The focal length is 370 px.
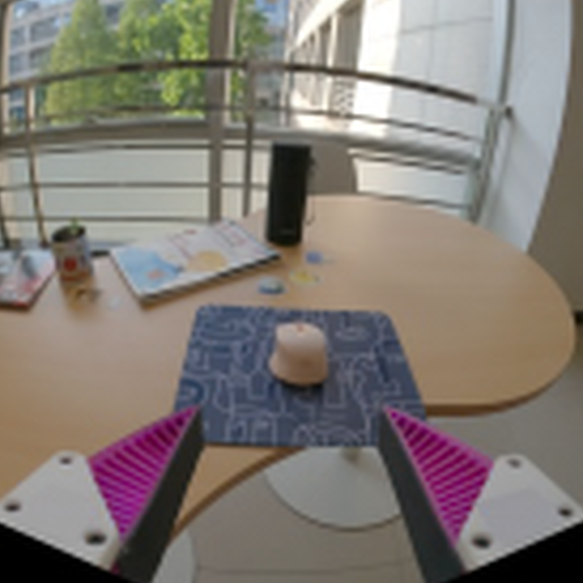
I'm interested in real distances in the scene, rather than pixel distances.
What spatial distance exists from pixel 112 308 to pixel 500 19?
2.376m

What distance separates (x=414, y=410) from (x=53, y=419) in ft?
1.446

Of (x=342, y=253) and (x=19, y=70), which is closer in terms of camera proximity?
(x=342, y=253)

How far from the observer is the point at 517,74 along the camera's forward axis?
59.25 inches

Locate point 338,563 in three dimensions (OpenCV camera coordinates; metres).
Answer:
(0.136, 0.796, 0.858)

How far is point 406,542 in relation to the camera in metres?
0.912

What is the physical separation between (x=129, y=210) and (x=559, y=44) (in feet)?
8.172

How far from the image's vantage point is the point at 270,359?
1.592 ft

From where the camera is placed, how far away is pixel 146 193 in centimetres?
190.6

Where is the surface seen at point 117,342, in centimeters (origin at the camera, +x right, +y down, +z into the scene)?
(-24.7, 7.4, 48.5)

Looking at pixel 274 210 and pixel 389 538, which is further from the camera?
pixel 389 538

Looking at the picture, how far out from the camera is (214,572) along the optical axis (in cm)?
80.4

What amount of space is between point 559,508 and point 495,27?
2458 millimetres

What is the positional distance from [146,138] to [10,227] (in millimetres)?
1247

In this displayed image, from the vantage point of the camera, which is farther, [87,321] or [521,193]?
[521,193]

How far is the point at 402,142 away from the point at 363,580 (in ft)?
6.728

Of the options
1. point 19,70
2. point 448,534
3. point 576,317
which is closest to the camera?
point 448,534

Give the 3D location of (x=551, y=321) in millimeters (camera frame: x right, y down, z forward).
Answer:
(524, 66, 616)

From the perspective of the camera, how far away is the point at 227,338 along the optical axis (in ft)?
1.694

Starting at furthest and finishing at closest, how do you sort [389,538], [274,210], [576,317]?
[576,317] > [389,538] > [274,210]

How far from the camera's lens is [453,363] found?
0.507 m

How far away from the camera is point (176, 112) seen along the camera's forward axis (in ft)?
5.605

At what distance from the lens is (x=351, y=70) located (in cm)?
157.4
